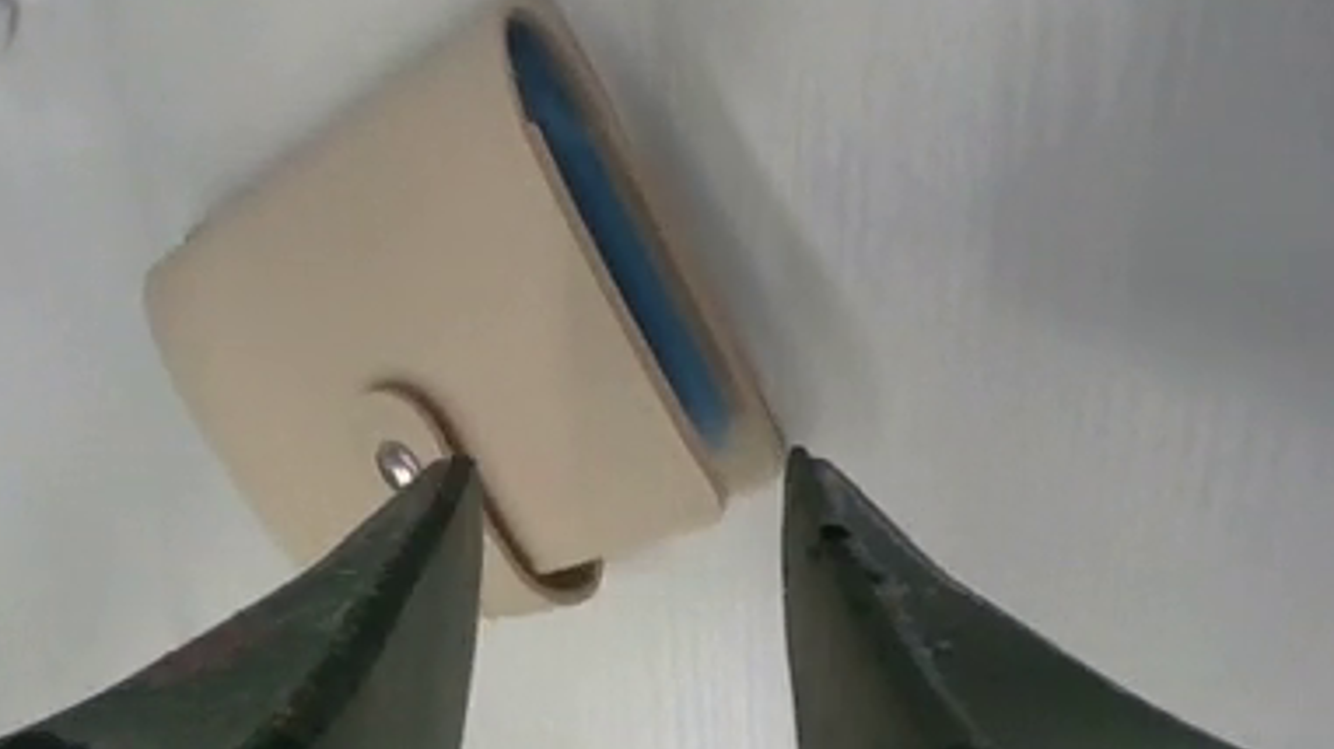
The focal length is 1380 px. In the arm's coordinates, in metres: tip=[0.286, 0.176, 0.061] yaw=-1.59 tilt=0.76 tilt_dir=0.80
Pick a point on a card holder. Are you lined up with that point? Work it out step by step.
Card holder: pixel (439, 327)
Going straight down, the gripper lands at: (834, 340)
Offset right in the image ≈ -0.055 m
Offset up in the image ≈ -0.005 m
Image right, in the arm's axes = (cos(yaw), sin(yaw)) = (cos(-1.59), sin(-1.59)) = (-0.019, -1.000)
Image up, in the arm's axes = (-sin(yaw), cos(yaw)) = (1.000, -0.019)
Move = offset right × image right + offset up × image up = -0.055 × (-0.019, -1.000) + (-0.005) × (1.000, -0.019) = (-0.004, 0.055) m
Goal = tip + move = (0.286, 0.176) + (-0.004, 0.055) = (0.282, 0.231) m
Distance to move = √((-0.004)² + 0.055²) = 0.055 m
Lined up (within 0.02 m)? 0.055 ≥ 0.02, so no
